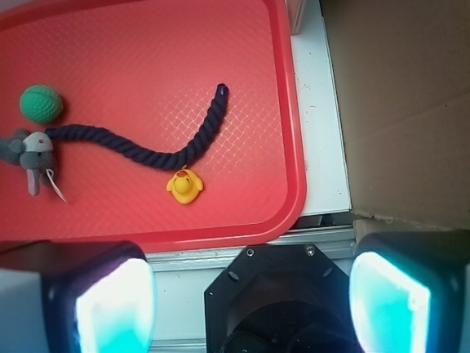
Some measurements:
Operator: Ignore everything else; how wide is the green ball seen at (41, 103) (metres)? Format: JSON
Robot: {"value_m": 0.040}
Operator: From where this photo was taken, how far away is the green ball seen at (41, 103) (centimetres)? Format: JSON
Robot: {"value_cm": 26.6}
